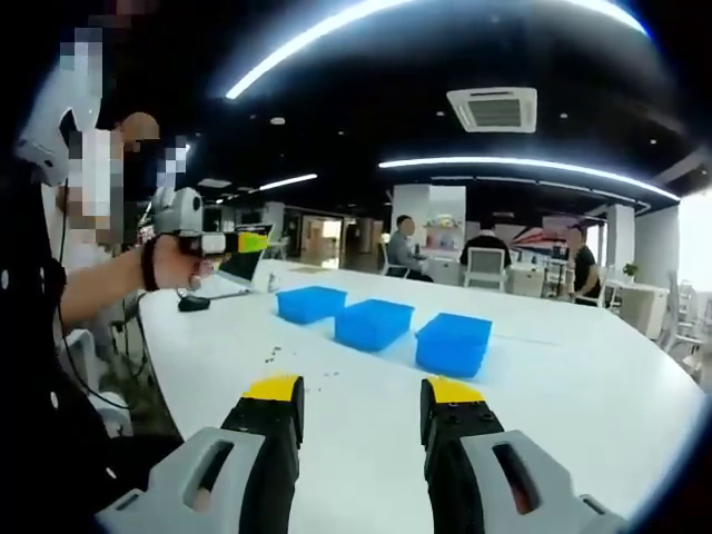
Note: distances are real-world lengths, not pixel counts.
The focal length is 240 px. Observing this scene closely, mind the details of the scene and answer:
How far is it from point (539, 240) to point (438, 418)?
521.4 centimetres

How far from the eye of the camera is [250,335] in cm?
42.6

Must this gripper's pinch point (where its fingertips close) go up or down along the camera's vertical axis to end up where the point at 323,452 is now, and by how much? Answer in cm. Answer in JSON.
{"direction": "down", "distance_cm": 12.4}

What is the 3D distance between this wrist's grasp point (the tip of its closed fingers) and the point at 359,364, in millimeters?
260

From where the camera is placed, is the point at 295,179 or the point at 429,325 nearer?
the point at 429,325

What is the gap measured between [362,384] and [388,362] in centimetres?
8.4

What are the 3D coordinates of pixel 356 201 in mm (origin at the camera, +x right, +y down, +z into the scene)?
(-94, -1334, 4534)

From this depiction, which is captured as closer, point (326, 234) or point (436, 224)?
point (436, 224)

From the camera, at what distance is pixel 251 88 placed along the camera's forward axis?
1.870 meters

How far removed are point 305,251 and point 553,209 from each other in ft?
17.474

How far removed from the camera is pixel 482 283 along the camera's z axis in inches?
97.78

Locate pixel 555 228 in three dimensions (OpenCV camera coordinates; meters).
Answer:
(2.618, -0.546, 2.329)

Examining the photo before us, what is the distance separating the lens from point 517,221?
398.5 cm

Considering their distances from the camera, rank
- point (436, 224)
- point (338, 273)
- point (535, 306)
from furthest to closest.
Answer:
point (436, 224), point (338, 273), point (535, 306)

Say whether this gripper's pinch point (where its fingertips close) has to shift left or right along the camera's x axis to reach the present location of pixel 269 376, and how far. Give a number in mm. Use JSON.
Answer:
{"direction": "left", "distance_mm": 145}

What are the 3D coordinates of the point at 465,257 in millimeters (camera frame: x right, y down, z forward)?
(1243, -138, 2610)

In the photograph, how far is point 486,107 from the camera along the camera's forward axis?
1723 mm

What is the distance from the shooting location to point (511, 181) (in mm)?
3982

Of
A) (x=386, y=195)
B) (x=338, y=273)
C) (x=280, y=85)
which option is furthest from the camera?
(x=386, y=195)

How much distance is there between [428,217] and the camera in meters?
4.126

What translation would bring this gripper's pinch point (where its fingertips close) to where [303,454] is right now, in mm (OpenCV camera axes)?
(-67, 123, 41)

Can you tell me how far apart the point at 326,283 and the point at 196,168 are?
5126 mm

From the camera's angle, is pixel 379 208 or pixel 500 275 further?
pixel 379 208

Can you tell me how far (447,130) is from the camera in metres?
2.626

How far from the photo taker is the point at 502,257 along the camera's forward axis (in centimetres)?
229.9

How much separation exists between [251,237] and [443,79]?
2.438m

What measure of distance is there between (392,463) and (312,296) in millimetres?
551
